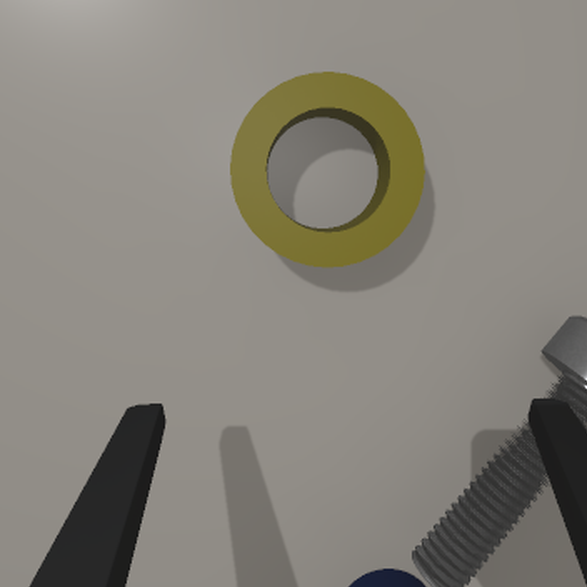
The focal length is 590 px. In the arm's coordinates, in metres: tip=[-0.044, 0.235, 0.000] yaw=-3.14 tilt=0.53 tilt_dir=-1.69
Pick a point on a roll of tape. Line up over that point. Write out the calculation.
Roll of tape: at (384, 142)
Where the gripper would land: (329, 357)
Offset right in the picture ≈ 0.013 m
Offset up in the picture ≈ 0.061 m
Picture right, in the arm's axes = (cos(yaw), sin(yaw)) = (cos(-3.14), sin(-3.14)) = (-1.000, -0.002)
Picture up, in the arm's axes = (-sin(yaw), cos(yaw)) = (0.002, -1.000)
Move = offset right * picture right + offset up * picture up = 0.013 * (-1.000, -0.002) + 0.061 * (0.002, -1.000) = (-0.013, -0.061) m
New position = tip + move = (-0.044, 0.235) + (-0.013, -0.061) = (-0.057, 0.174) m
Length of the move = sqrt((-0.013)^2 + (-0.061)^2) = 0.062 m
Already lined up (within 0.02 m)? 0.062 >= 0.02, so no
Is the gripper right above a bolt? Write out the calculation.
Bolt: at (522, 464)
Where the gripper would land: (329, 357)
Offset right in the picture ≈ 0.050 m
Offset up in the picture ≈ -0.025 m
Picture right, in the arm's axes = (cos(yaw), sin(yaw)) = (cos(-3.14), sin(-3.14)) = (-1.000, -0.002)
Picture up, in the arm's axes = (-sin(yaw), cos(yaw)) = (0.002, -1.000)
Move = offset right * picture right + offset up * picture up = 0.050 * (-1.000, -0.002) + (-0.025) * (0.002, -1.000) = (-0.050, 0.025) m
New position = tip + move = (-0.044, 0.235) + (-0.050, 0.025) = (-0.094, 0.260) m
Length of the move = sqrt((-0.050)^2 + 0.025^2) = 0.056 m
Lined up (within 0.02 m)? 0.056 >= 0.02, so no
